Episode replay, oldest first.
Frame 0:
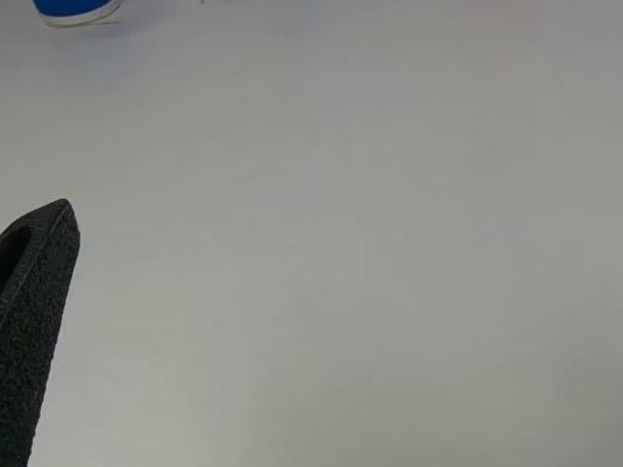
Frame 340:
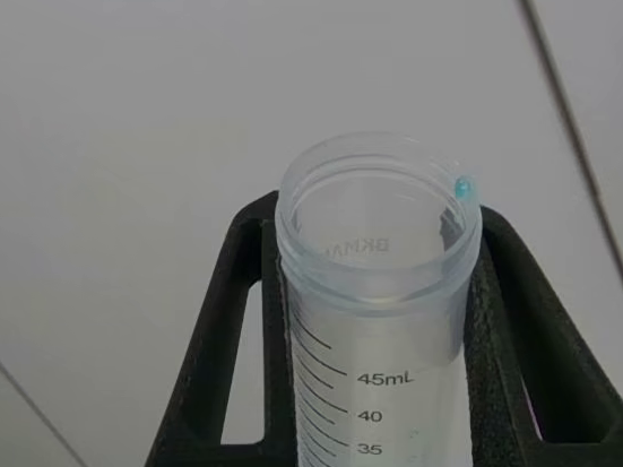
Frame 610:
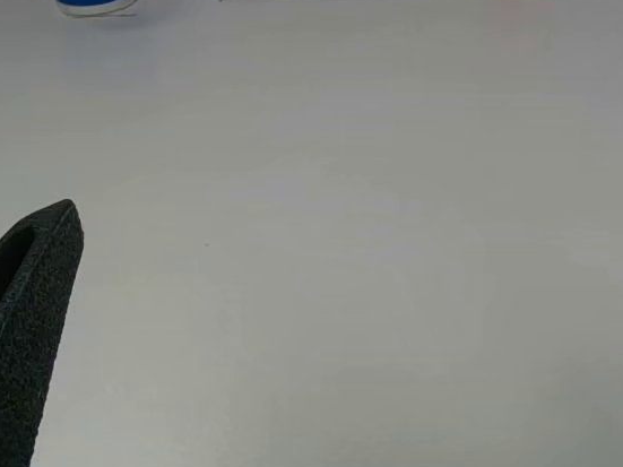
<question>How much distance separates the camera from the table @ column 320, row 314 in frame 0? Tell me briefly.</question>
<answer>About 11.4 in from the camera.</answer>
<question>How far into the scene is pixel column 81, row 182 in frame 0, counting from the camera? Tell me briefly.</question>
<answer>Depth: 14.9 in.</answer>
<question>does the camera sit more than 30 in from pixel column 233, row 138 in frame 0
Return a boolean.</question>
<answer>false</answer>
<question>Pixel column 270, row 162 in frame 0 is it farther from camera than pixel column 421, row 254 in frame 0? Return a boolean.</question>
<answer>true</answer>
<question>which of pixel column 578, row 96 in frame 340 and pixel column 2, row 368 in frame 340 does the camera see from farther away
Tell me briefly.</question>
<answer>Pixel column 2, row 368 in frame 340 sits farther back.</answer>
